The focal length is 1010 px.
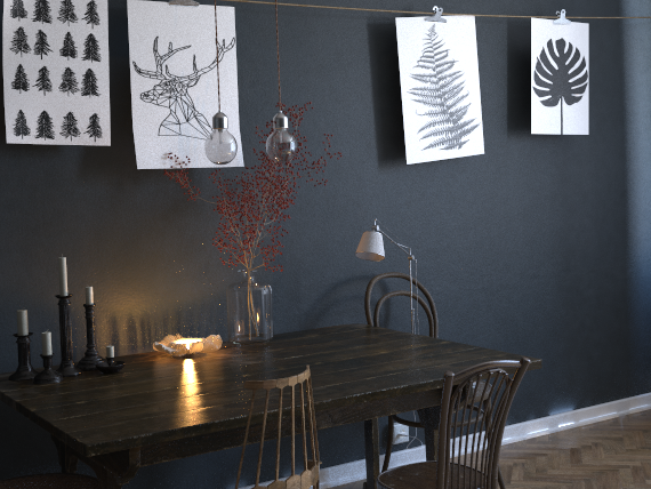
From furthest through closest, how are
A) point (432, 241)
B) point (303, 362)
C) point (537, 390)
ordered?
1. point (537, 390)
2. point (432, 241)
3. point (303, 362)

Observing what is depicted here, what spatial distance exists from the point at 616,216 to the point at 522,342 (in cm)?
92

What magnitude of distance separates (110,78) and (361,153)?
1.20 m

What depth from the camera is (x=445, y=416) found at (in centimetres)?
298

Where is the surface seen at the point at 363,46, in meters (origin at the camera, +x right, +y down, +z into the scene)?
(0.17, -0.89, 4.51)

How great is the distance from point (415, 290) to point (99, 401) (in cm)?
199

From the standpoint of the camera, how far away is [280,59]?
4.29m

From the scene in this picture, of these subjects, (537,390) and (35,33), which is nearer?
(35,33)

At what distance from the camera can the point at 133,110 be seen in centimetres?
385

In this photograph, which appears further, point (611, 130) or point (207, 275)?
point (611, 130)

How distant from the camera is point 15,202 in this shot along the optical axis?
3.73 meters

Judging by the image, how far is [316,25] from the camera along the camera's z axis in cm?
438

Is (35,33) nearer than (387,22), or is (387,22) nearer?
(35,33)

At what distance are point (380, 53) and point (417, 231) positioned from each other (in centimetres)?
84

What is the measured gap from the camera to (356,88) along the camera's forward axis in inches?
177

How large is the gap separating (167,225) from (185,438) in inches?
48.2

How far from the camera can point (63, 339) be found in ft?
11.5

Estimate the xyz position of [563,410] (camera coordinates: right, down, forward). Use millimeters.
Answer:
(1239, 863, 5289)

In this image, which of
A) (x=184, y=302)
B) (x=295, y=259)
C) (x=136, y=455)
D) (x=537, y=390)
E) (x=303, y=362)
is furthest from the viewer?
(x=537, y=390)

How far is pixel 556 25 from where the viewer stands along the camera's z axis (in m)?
5.00

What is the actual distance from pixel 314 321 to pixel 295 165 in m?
0.69

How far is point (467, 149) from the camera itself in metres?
4.74

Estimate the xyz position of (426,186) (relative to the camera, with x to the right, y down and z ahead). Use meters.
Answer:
(0.48, -0.27, 4.74)
